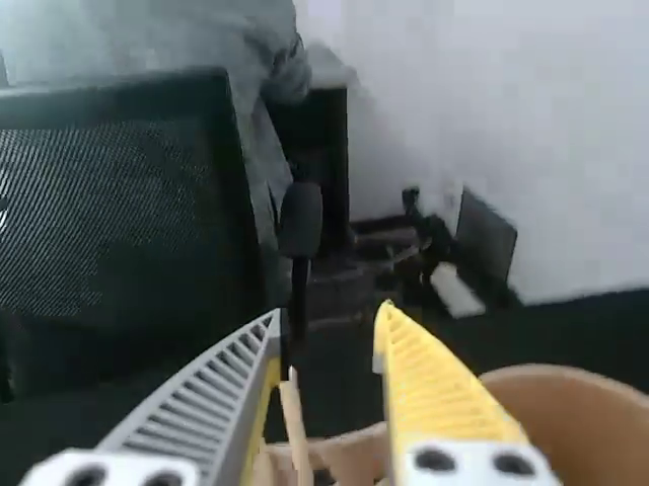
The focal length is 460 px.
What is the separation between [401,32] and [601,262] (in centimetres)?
78.3

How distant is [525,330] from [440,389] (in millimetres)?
359

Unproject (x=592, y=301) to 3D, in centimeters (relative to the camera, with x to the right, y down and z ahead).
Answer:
(26.3, 6.0, 43.5)

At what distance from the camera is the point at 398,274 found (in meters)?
1.381

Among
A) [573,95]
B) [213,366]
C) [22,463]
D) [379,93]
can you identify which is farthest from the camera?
[379,93]

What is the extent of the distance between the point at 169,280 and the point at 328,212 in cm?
101.8

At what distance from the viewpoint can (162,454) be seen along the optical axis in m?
0.077

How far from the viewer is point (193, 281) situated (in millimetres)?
572

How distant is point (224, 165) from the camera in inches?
18.82

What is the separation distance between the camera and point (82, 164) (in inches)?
17.97

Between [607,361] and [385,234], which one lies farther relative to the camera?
[385,234]

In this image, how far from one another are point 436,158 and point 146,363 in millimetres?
1016

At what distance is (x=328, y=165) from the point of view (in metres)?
1.460

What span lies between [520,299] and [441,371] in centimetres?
109.3

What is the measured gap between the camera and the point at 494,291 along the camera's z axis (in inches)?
44.42

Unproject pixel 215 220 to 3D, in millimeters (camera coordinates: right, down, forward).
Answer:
(-110, -20, 519)

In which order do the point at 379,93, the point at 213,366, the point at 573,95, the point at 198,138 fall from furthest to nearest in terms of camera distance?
the point at 379,93 → the point at 573,95 → the point at 198,138 → the point at 213,366

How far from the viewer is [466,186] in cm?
123.2

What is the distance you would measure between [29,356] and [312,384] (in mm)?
449

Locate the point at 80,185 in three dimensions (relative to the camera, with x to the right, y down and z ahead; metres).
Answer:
(-0.237, -0.053, 0.471)

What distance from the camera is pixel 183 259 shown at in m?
0.548

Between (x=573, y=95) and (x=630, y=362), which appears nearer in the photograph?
(x=630, y=362)

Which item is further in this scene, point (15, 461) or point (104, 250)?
point (104, 250)
